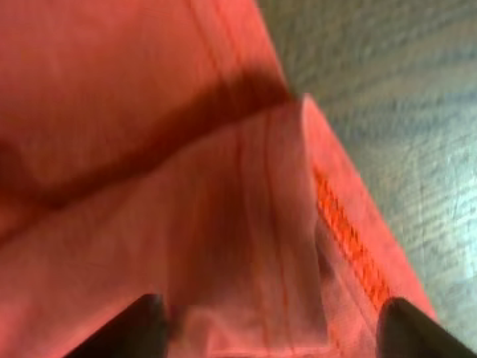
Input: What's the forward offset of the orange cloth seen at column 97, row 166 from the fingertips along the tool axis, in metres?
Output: 0.028 m.
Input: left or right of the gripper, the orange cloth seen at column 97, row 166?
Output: Left.
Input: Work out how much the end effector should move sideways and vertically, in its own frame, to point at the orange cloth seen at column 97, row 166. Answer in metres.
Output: Left 0.045 m; up 0.024 m.
